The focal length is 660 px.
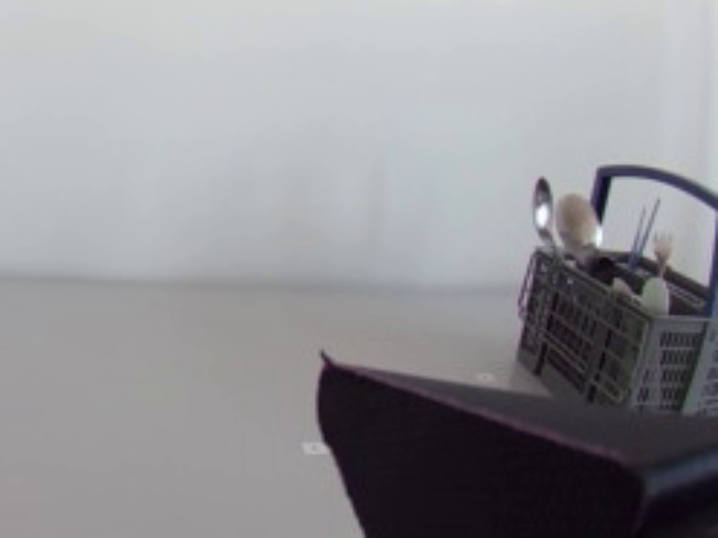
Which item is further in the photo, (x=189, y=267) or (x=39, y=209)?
(x=189, y=267)

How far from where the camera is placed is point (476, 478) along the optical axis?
0.076 metres

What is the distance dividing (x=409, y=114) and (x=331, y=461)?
51.2cm

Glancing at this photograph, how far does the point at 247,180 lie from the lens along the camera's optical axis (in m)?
0.790

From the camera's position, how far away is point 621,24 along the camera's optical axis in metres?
0.932

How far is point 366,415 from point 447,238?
0.820 meters

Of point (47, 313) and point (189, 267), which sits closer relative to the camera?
point (47, 313)

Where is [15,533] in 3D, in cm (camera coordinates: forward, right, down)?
(31.0, -17.8, 15.5)

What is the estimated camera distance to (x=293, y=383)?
0.578 meters

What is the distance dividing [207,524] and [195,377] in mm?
204

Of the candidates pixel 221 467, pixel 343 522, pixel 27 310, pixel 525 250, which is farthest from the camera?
pixel 525 250

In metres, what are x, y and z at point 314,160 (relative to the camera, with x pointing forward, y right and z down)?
(0.814, -0.054, -0.134)

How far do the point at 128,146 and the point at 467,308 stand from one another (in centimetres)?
47.3

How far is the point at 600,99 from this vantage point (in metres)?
0.949

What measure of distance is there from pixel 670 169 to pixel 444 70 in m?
0.482

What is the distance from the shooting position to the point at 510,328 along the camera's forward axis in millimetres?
796

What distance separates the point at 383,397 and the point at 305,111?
73.0 cm

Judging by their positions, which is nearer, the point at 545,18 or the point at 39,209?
the point at 39,209

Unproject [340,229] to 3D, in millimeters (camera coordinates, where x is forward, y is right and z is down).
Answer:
(850, -24, -50)

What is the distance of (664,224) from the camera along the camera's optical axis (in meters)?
1.063

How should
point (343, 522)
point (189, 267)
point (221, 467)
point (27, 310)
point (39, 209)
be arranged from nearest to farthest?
point (343, 522), point (221, 467), point (27, 310), point (39, 209), point (189, 267)

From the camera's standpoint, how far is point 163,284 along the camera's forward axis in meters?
0.778

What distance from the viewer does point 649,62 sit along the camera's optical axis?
97.0 centimetres
